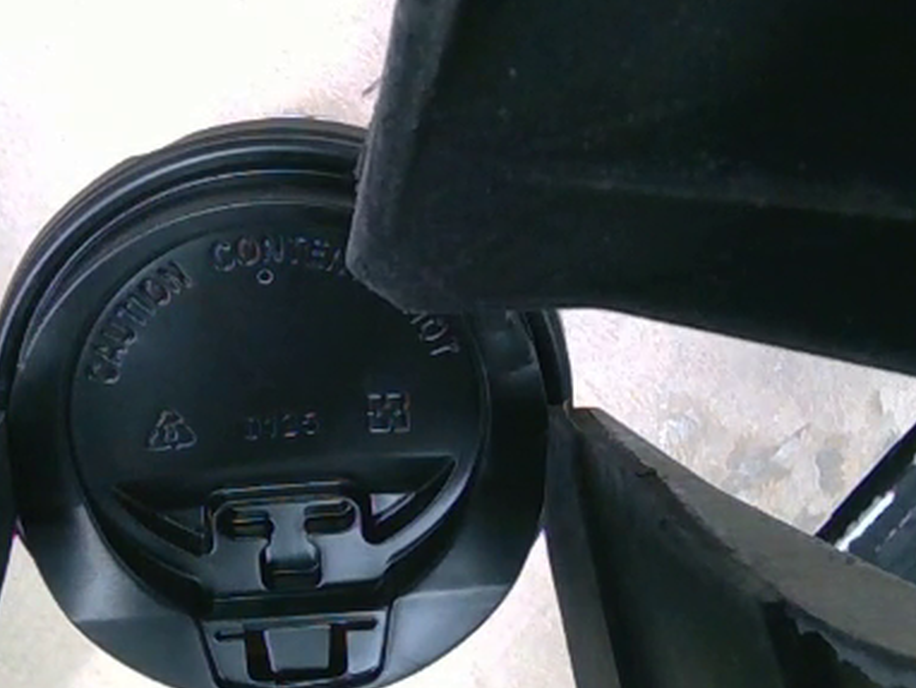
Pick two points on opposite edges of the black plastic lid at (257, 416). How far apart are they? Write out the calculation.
Physical size ≈ 8.6 cm
Edges: (54, 221), (475, 626)
Size in pixels = √((475 − 54)² + (626 − 221)²) = 584 px
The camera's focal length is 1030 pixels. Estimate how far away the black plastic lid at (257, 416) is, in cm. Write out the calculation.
Distance from the camera = focal length × physical size ÷ size in pixels = 1030 × 8.6 ÷ 584 = 15.2 cm
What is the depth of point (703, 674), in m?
0.09
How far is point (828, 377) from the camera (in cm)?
27.4
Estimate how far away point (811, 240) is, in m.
0.09
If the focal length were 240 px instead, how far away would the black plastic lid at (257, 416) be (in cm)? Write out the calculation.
Distance from the camera = focal length × physical size ÷ size in pixels = 240 × 8.6 ÷ 584 = 3.5 cm
